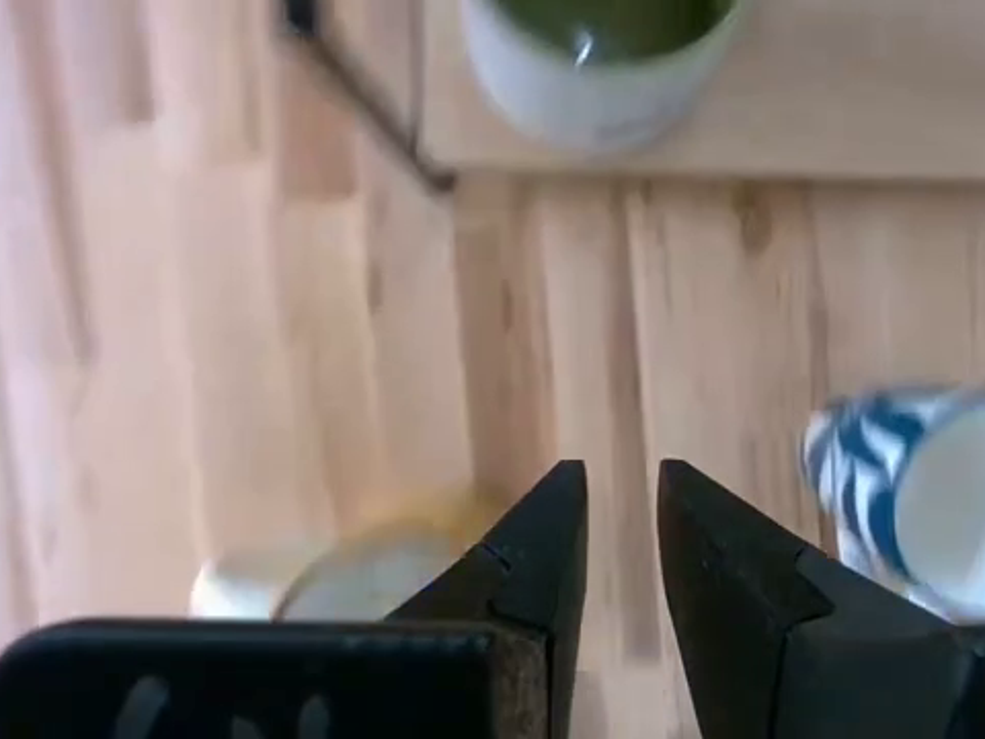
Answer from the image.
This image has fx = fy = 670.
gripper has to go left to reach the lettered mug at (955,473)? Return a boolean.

False

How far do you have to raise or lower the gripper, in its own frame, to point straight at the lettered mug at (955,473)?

Down by 6.0 centimetres

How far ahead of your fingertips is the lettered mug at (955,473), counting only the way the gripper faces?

11.8 centimetres

